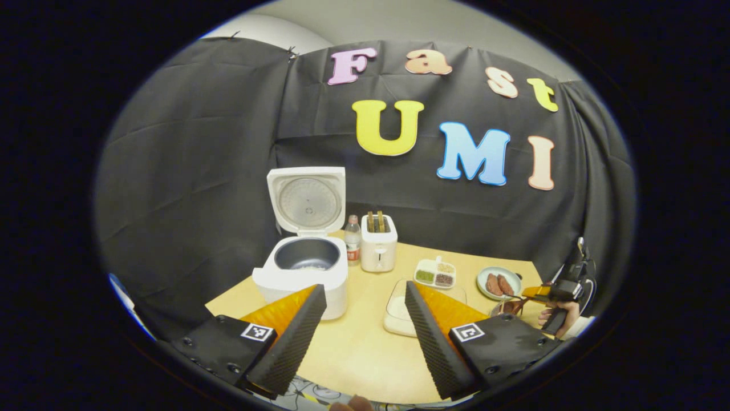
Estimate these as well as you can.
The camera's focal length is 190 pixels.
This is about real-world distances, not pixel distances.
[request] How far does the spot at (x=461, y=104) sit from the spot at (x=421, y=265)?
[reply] around 35.0 inches
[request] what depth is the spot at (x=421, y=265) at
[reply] around 28.2 inches
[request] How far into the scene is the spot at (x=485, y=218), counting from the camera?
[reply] around 30.9 inches
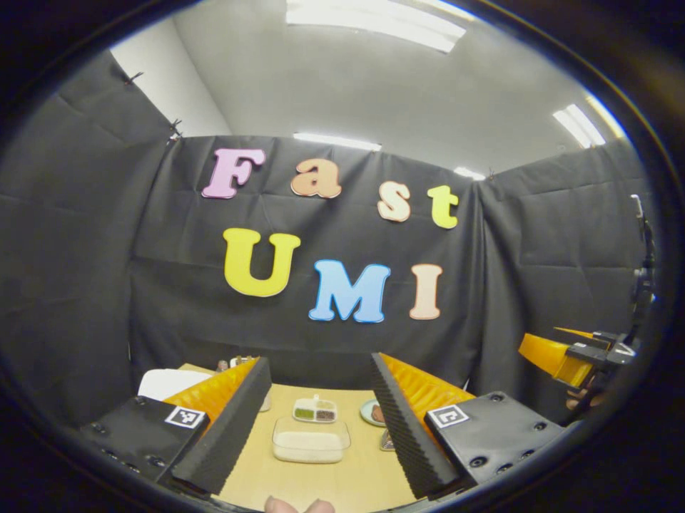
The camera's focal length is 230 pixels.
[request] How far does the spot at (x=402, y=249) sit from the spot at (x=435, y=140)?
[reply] around 95.9 inches
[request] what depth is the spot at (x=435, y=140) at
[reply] around 99.1 inches
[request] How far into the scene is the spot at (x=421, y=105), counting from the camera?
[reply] around 77.7 inches
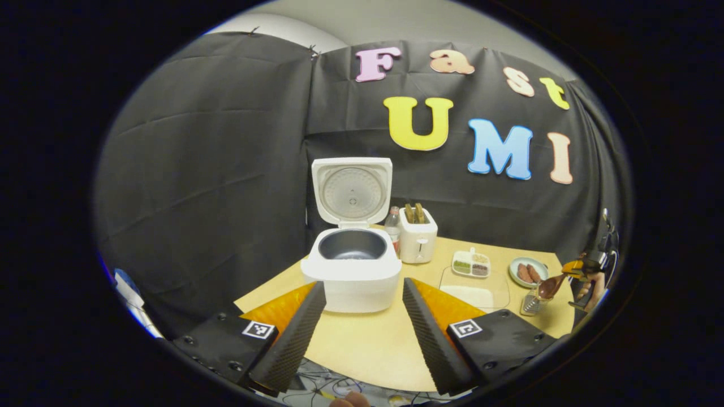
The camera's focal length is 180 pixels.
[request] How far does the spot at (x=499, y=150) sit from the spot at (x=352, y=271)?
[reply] around 35.6 inches
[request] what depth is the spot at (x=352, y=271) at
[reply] around 14.7 inches
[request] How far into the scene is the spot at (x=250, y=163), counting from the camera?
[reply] around 30.4 inches
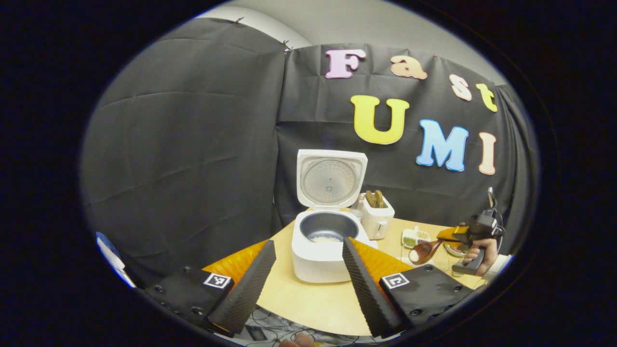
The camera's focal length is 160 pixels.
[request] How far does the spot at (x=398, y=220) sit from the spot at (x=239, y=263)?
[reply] around 37.9 inches
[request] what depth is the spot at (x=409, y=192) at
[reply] around 32.2 inches
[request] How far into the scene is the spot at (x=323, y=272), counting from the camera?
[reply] around 13.6 inches
